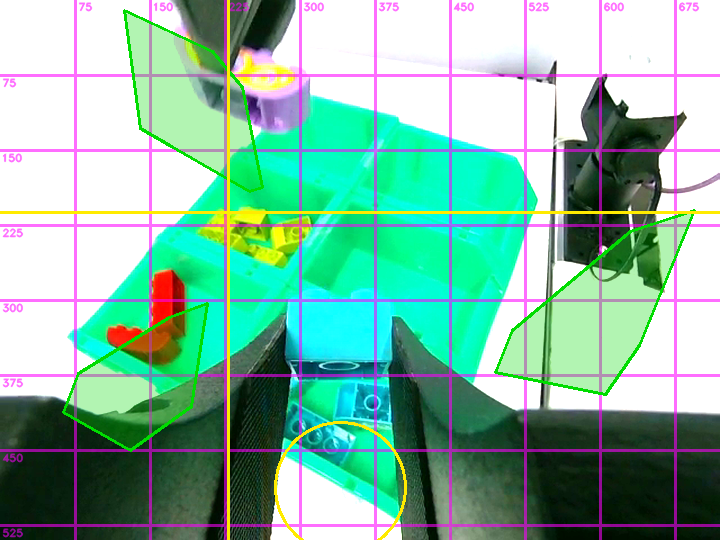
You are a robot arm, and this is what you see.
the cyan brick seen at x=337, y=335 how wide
3.1 cm
